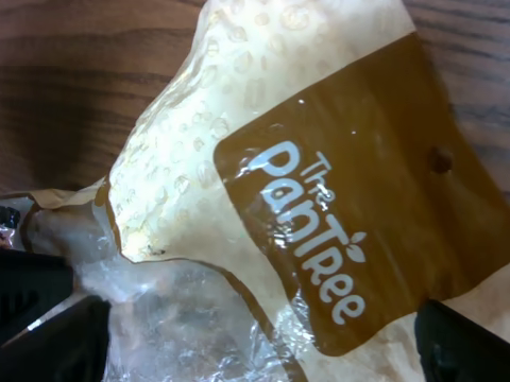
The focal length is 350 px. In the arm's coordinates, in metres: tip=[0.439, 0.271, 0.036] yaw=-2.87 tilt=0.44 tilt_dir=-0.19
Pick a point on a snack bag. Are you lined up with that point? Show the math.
Snack bag: at (301, 207)
Going straight down, the gripper lands at: (286, 293)
Gap right in the picture ≈ 0.004 m
Gap up in the picture ≈ 0.028 m
Picture right, in the arm's axes = (cos(yaw), sin(yaw)) = (cos(-2.87), sin(-2.87)) = (-0.963, -0.268)
Picture up, in the arm's axes = (-sin(yaw), cos(yaw)) = (0.268, -0.963)
Move = gap right × picture right + gap up × picture up = 0.004 × (-0.963, -0.268) + 0.028 × (0.268, -0.963) = (0.004, -0.028) m
New position = tip + move = (0.439, 0.271) + (0.004, -0.028) = (0.443, 0.243) m
Distance to move = √(0.004² + (-0.028)²) = 0.028 m
Lined up (within 0.02 m)? 0.028 ≥ 0.02, so no
